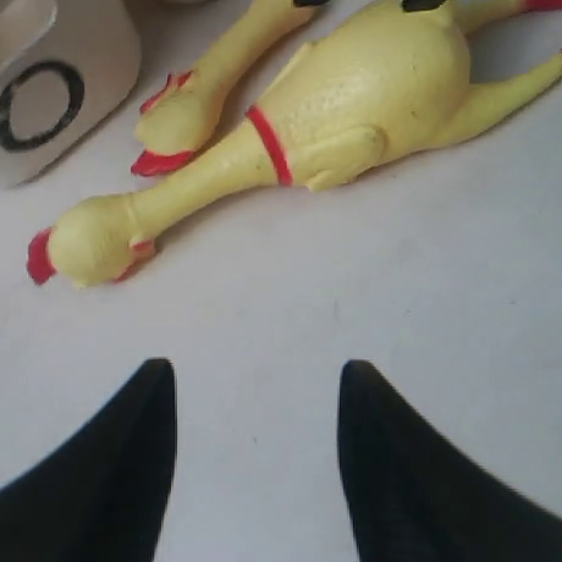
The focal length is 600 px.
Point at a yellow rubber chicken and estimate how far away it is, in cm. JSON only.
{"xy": [378, 92], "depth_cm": 31.4}
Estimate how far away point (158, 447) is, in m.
0.10
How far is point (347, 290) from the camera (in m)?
0.34
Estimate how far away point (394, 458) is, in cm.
8.2
